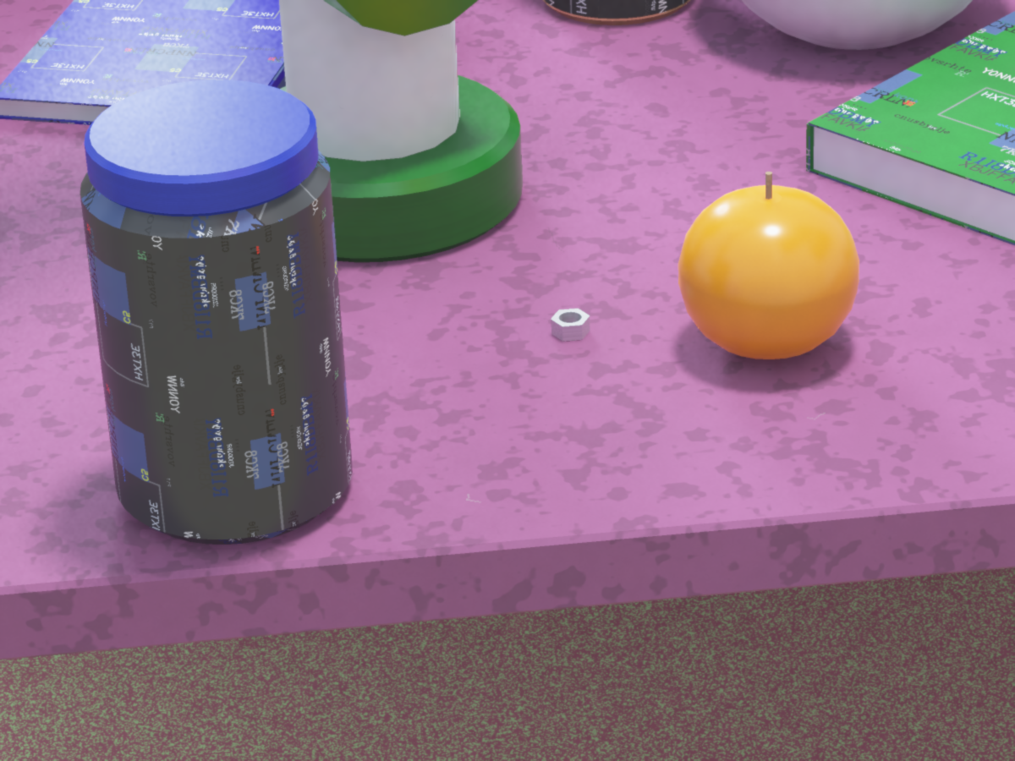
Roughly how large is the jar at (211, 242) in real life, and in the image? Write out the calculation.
True size ≈ 15.8 cm
Endpoints: (193, 81), (247, 542)
Size in the image = √((247 - 193)² + (542 - 81)²) = 464 px
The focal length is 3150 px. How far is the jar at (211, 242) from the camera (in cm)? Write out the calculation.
Distance from the camera = focal length · true size / size in the image = 3150 · 15.8 / 464 = 107.3 cm
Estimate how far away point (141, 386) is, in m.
1.06
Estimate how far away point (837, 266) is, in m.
1.15
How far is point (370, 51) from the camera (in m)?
1.24
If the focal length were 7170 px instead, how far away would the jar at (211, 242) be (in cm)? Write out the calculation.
Distance from the camera = focal length · true size / size in the image = 7170 · 15.8 / 464 = 244.2 cm
